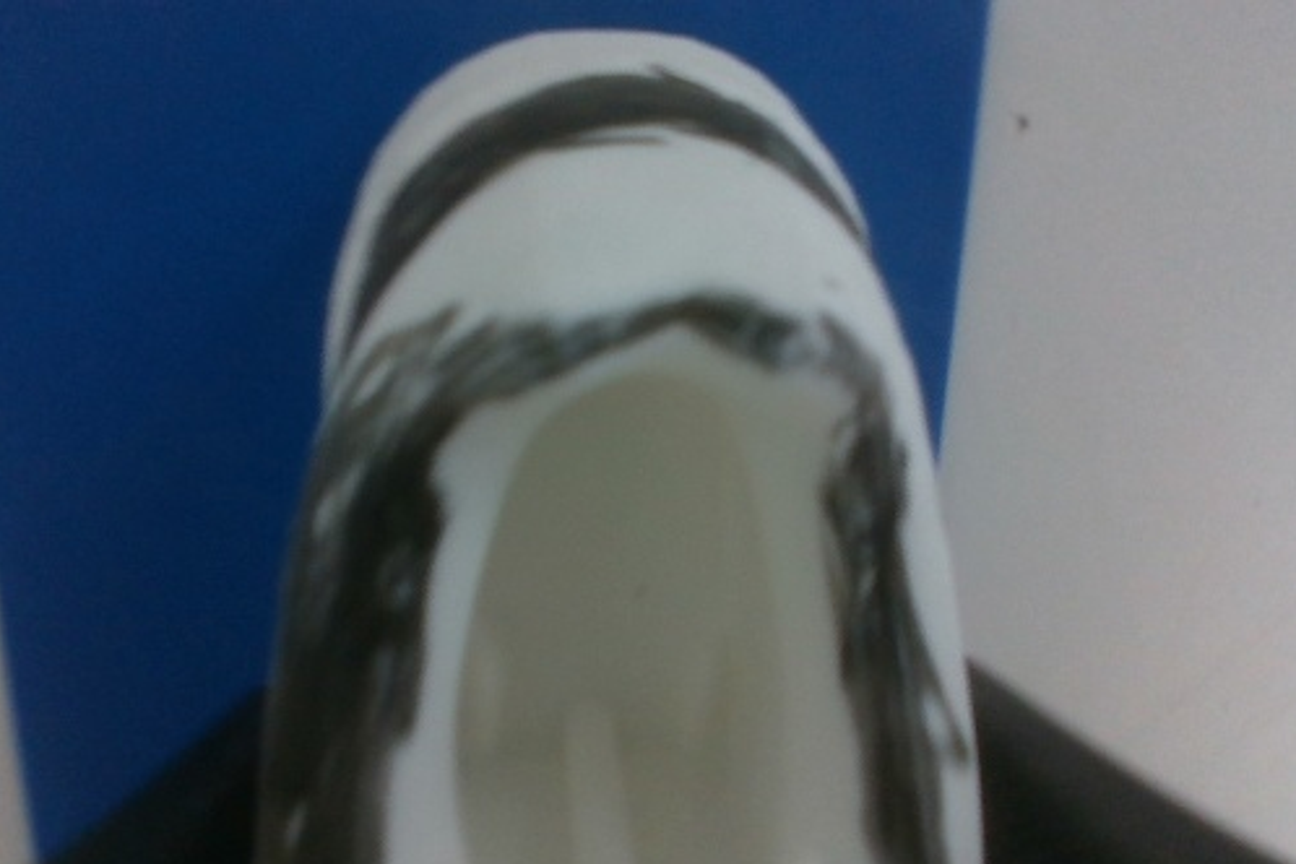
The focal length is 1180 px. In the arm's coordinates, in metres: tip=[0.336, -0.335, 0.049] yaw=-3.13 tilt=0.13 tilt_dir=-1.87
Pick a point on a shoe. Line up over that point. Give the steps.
Shoe: at (618, 737)
Where the gripper would land: (618, 776)
Error right in the picture ≈ 0.000 m
Error up in the picture ≈ 0.008 m
Picture right, in the arm's axes = (cos(yaw), sin(yaw)) = (cos(-3.13), sin(-3.13)) = (-1.000, -0.012)
Picture up, in the arm's axes = (-sin(yaw), cos(yaw)) = (0.012, -1.000)
Move = error right × picture right + error up × picture up = 0.000 × (-1.000, -0.012) + 0.008 × (0.012, -1.000) = (0.000, -0.008) m
New position = tip + move = (0.336, -0.335) + (0.000, -0.008) = (0.336, -0.343) m
Distance to move = √(0.000² + (-0.008)²) = 0.008 m
Lined up before the move (within 0.02 m)? 0.008 < 0.02, so yes
